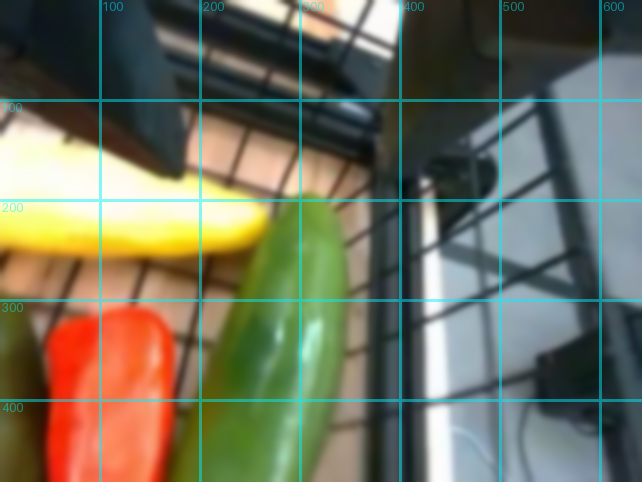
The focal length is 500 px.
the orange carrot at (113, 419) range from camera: 14.5 cm
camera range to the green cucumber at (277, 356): 17.3 cm
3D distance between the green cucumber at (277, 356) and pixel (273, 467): 3.6 cm
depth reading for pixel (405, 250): 24.3 cm
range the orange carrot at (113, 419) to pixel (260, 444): 4.5 cm
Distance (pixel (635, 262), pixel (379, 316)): 188.9 cm
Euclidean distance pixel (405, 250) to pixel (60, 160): 15.4 cm
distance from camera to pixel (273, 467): 15.3 cm
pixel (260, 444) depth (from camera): 15.6 cm
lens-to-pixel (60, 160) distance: 18.9 cm
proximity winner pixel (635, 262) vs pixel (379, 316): pixel (379, 316)
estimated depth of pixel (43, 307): 18.9 cm
